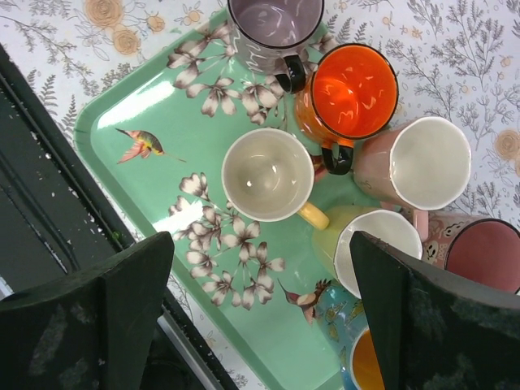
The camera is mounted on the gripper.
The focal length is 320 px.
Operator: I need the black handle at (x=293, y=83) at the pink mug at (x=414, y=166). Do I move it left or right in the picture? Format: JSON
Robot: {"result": "right"}
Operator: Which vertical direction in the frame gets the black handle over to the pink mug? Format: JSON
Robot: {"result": "down"}
